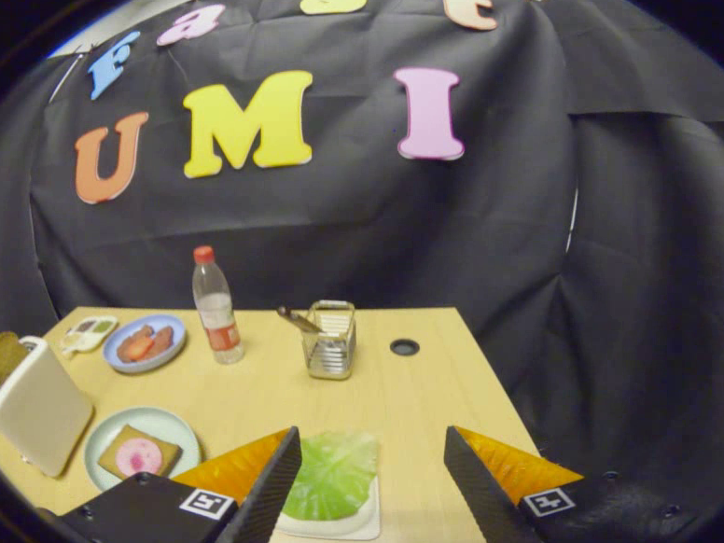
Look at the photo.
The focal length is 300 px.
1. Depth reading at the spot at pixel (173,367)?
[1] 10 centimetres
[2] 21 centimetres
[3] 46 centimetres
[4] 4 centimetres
3
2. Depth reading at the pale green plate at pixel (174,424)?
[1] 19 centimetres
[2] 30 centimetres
2
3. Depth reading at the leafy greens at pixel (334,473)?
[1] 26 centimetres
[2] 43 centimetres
1
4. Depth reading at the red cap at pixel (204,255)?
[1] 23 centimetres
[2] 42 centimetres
2
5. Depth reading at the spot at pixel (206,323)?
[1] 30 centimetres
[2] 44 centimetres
2
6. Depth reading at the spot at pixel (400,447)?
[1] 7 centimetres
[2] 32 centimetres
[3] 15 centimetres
2
